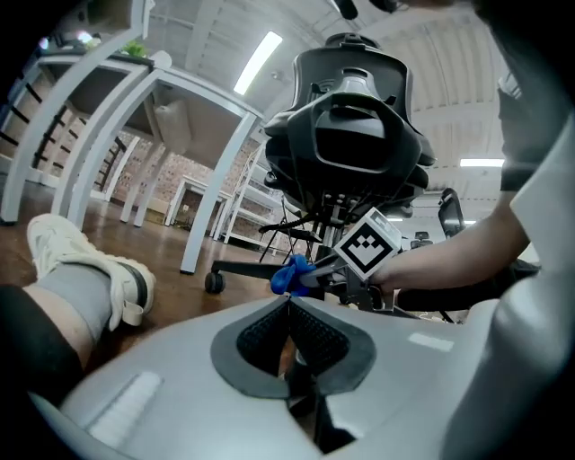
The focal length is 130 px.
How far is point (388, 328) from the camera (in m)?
0.046
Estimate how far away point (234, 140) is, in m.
0.475
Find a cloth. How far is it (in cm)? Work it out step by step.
Pixel: (284, 281)
Endpoints: (282, 268), (309, 292)
Size in the image = sqrt((309 - 282)**2 + (292 - 268)**2) = 36 px
Physical size ~ 7.5 cm
Distance from the camera = focal length * physical size / size in the image = 130 * 7.5 / 36 = 27.1 cm
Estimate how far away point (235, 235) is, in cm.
217.9
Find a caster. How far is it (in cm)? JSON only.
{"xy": [214, 283], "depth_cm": 35.2}
